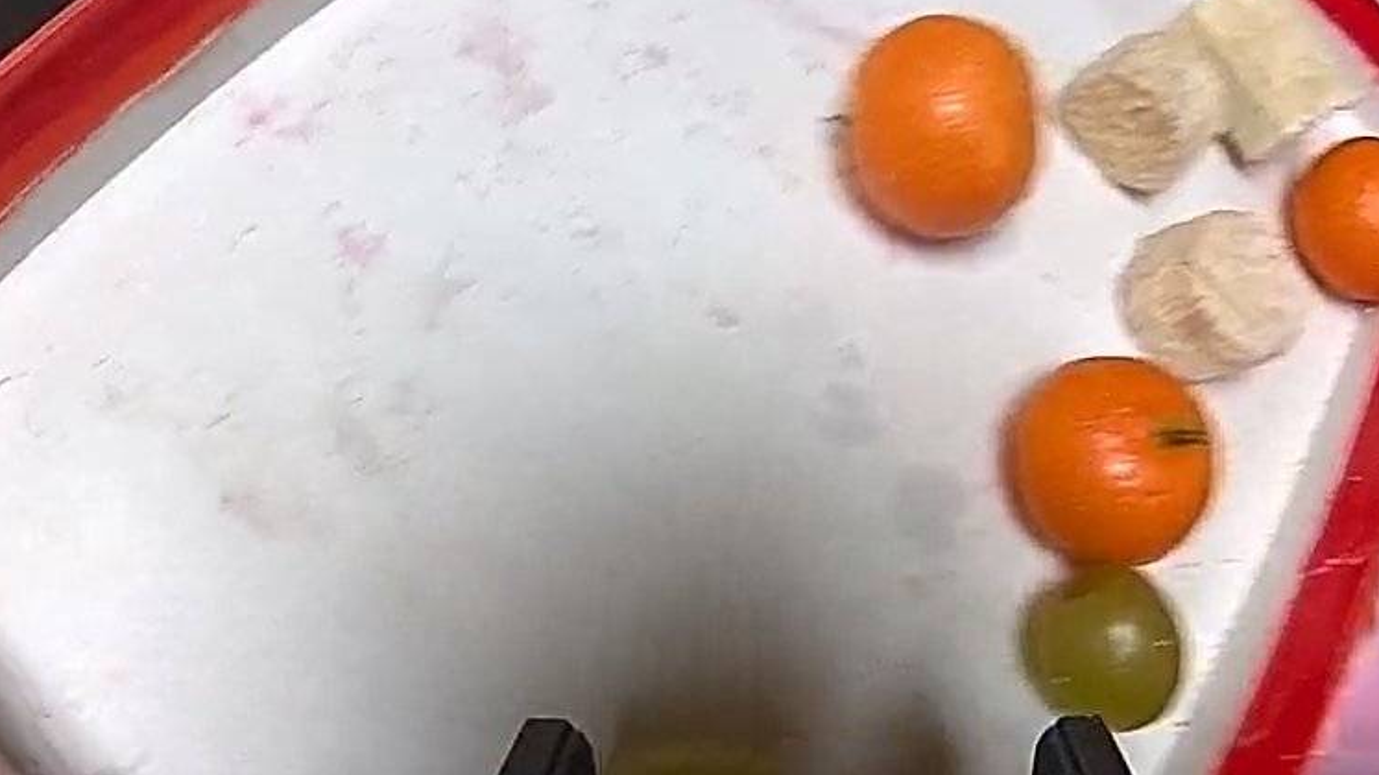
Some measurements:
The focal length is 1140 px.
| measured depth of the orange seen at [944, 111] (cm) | 16.6 |
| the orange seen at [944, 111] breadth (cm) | 3.0 |
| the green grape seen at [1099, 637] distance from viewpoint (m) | 0.163 |
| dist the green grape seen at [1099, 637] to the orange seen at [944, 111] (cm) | 8.2 |
